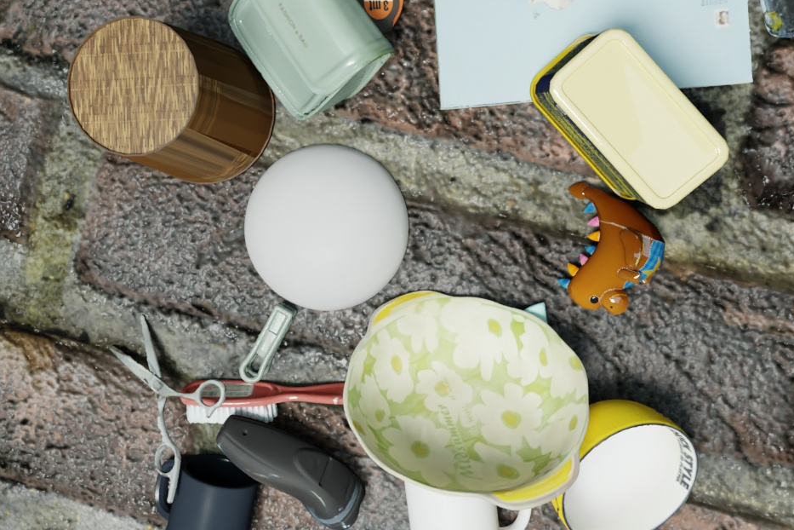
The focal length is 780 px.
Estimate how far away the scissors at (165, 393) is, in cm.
69.7
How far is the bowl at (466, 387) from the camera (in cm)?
62.6
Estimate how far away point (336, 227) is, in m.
0.662
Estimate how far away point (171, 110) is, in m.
0.571
